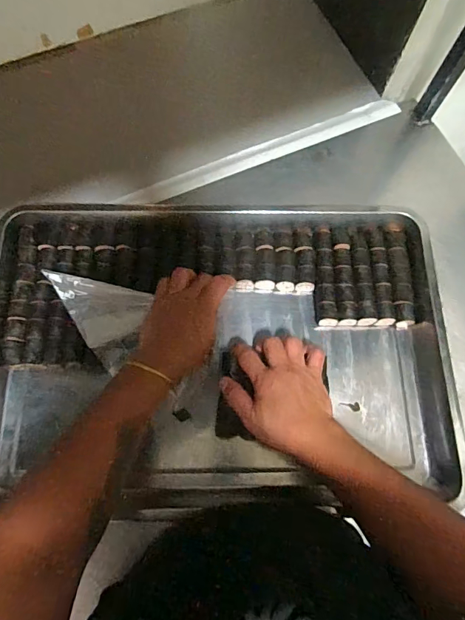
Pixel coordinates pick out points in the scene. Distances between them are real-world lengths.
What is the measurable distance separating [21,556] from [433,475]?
1.529 ft

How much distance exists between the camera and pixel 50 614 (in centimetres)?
31.7

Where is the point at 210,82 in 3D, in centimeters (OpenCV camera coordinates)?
(-4.0, -41.9, 77.0)

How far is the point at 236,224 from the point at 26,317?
311mm

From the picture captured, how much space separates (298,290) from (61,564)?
0.418 meters

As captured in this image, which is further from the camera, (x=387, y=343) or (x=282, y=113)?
(x=282, y=113)

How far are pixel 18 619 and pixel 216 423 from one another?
0.297 metres

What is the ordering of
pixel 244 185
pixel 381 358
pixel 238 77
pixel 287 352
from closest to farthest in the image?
pixel 287 352, pixel 381 358, pixel 244 185, pixel 238 77

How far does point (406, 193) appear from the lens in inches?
28.16

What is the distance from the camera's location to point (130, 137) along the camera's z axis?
0.769 meters

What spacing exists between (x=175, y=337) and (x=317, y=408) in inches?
7.40

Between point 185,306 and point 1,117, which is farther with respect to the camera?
point 1,117

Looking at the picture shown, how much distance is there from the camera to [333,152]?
692 mm

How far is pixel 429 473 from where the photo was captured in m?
0.557

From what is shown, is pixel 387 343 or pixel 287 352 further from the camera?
pixel 387 343

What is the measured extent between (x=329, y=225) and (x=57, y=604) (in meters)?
0.526

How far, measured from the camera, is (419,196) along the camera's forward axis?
0.707m

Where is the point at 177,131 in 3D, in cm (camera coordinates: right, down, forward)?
(-10.3, -33.8, 79.6)

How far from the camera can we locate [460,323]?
68.8cm

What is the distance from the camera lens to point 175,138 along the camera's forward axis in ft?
2.622

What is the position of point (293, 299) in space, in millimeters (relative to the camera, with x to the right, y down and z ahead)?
(87, -16, 618)

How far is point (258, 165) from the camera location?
678 mm

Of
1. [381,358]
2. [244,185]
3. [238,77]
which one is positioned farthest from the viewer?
[238,77]
